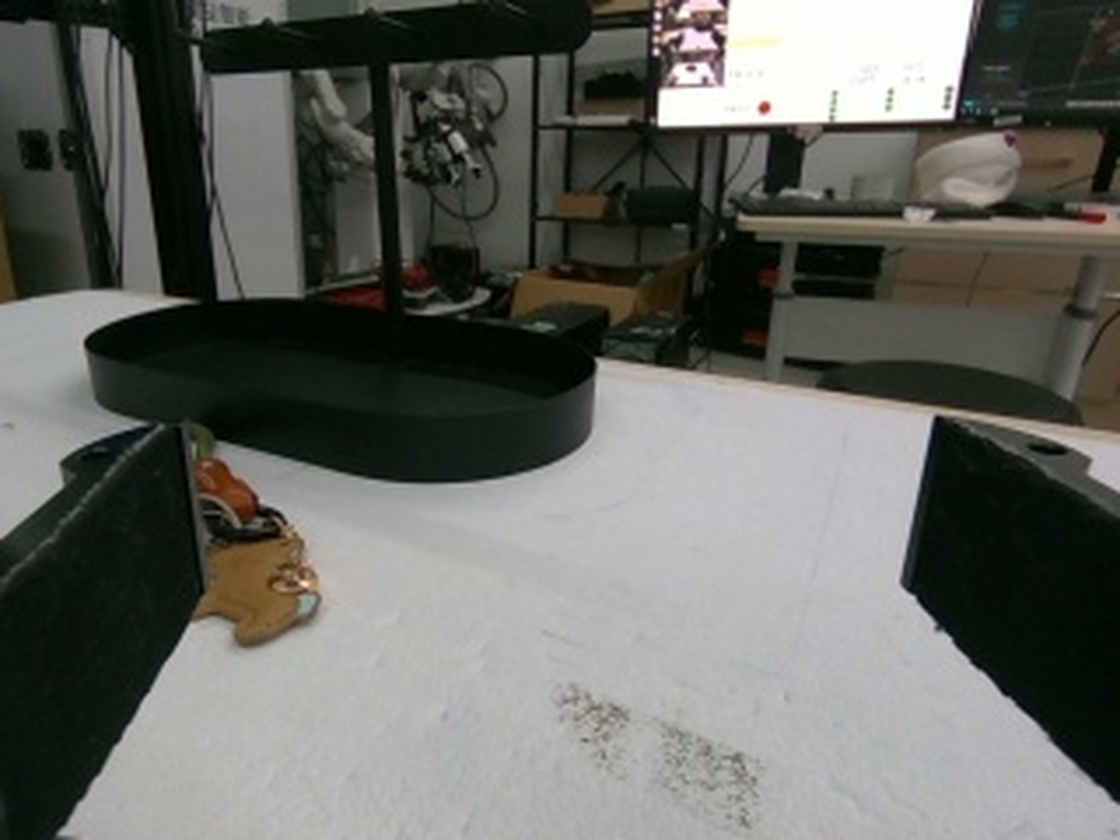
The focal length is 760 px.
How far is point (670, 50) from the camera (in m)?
1.660
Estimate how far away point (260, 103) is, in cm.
204.3
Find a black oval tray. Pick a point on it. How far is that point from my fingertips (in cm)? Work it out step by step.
Where the fingertips would meet: pixel (531, 463), depth ≈ 11.2 cm
Black oval tray: pixel (453, 425), depth ≈ 30.6 cm
Ahead = object depth − fingertip depth = 30.6 − 11.2 = 19.4 cm
Right of the fingertips ≈ -1.6 cm
Down from the fingertips ≈ -0.4 cm
Distance = √(ahead² + right² + down²) = √(19.4² + (-1.6)² + (-0.4)²) = 19.5 cm
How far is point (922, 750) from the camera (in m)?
0.172
